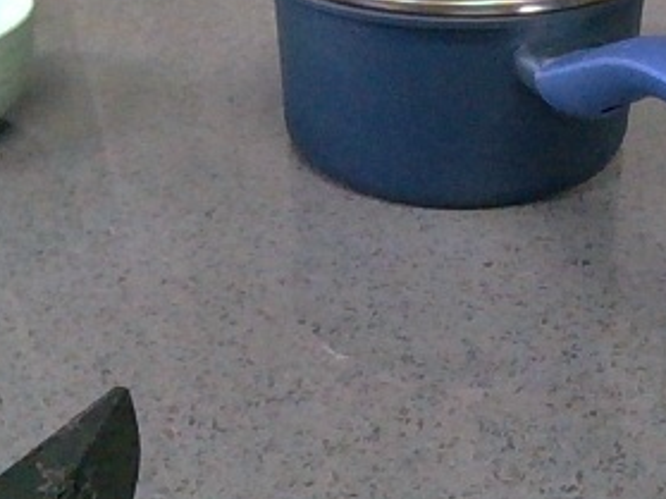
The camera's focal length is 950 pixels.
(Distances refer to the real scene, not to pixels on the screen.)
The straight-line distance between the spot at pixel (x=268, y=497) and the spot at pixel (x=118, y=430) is 0.178 m.
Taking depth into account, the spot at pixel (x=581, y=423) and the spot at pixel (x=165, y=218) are 0.192 m apart.
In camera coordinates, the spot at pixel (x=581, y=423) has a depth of 0.283 m.
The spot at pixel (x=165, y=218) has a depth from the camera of 0.395 m.
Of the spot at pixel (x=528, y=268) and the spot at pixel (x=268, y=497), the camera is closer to the spot at pixel (x=268, y=497).
